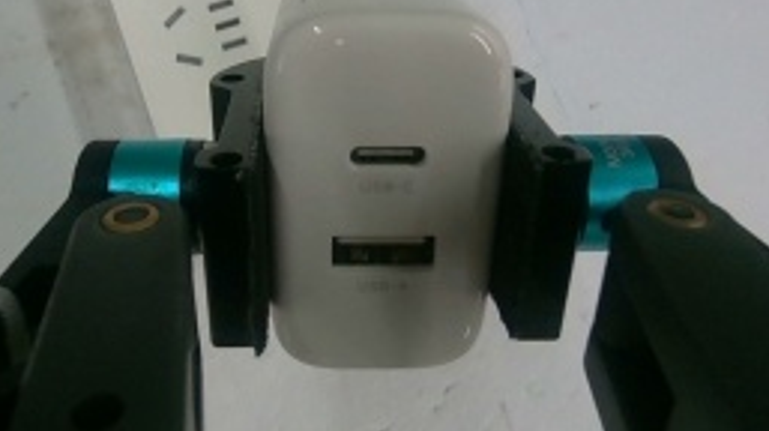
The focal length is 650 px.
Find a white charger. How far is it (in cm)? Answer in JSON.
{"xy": [384, 196], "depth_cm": 8.8}
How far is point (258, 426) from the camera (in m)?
0.208
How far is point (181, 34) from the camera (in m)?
0.193
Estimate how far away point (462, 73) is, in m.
0.084
